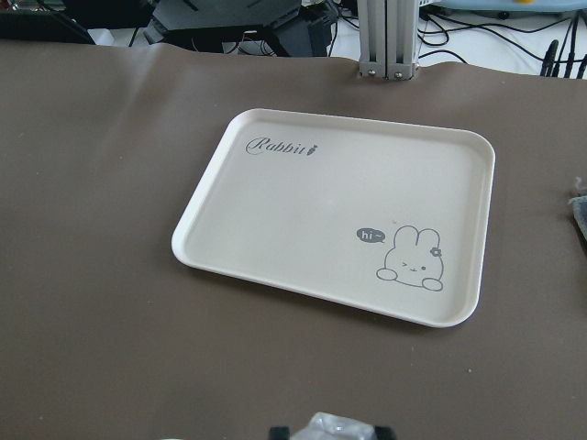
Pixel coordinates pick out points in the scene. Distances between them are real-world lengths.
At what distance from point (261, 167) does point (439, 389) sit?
295 mm

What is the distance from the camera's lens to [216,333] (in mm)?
402

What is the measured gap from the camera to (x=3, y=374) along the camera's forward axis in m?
0.421

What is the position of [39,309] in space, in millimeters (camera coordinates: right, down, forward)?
(-272, 97, 453)

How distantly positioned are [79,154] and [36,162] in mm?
64

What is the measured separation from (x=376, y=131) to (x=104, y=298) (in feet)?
1.149

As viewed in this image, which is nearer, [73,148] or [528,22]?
[73,148]

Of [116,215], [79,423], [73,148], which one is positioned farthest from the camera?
[73,148]

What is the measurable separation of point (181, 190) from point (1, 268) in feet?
0.743

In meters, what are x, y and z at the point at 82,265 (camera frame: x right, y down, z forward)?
(-0.237, 0.052, 0.472)

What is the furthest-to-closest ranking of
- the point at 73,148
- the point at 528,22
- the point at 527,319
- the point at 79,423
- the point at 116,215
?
the point at 528,22
the point at 73,148
the point at 116,215
the point at 79,423
the point at 527,319

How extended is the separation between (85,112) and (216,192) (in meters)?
0.277

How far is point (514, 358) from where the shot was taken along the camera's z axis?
34.3 centimetres

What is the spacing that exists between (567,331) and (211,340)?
0.307 m

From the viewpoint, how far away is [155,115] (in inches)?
22.86

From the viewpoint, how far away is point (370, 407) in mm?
344

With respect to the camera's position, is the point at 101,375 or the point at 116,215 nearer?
the point at 101,375

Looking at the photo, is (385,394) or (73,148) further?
(73,148)

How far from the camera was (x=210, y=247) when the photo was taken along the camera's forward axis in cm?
45.2

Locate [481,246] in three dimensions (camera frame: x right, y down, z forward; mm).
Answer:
(170, 25, 384)

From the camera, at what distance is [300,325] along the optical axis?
0.391 metres

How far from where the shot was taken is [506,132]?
458mm

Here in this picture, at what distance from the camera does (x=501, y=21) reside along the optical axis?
70.0 centimetres
